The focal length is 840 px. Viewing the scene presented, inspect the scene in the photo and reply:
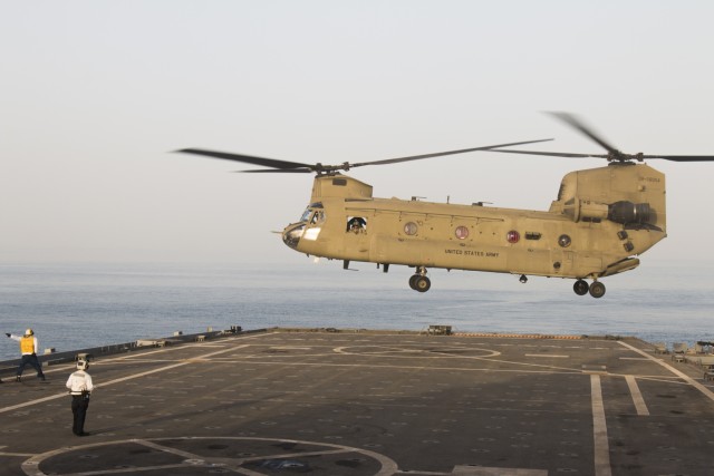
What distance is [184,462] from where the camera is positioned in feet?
66.3

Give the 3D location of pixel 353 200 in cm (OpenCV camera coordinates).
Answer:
(-18, -173, 3834)

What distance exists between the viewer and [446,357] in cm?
4528

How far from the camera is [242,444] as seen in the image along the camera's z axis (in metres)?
22.5

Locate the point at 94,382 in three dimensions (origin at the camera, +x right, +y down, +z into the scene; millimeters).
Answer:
(-10697, 5905, 34219)

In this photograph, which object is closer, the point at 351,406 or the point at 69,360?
the point at 351,406

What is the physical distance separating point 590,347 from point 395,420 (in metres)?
30.2

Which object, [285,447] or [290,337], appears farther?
[290,337]

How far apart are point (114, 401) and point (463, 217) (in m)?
17.3

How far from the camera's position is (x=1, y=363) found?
38938 millimetres

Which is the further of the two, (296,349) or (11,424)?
(296,349)

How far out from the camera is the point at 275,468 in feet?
64.6

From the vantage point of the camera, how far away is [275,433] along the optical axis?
24203 millimetres

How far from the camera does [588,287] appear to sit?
131 ft

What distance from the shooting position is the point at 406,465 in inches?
794

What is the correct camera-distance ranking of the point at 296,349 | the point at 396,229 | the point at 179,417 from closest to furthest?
the point at 179,417, the point at 396,229, the point at 296,349

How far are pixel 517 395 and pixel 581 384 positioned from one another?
495 centimetres

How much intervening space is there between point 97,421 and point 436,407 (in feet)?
36.8

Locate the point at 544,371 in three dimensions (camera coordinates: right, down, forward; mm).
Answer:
(8912, 6347, 39844)

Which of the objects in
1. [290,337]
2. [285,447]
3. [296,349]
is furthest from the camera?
[290,337]

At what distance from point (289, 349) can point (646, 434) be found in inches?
1079

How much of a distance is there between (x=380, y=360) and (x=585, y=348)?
15.8m

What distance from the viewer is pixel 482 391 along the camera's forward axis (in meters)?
32.9
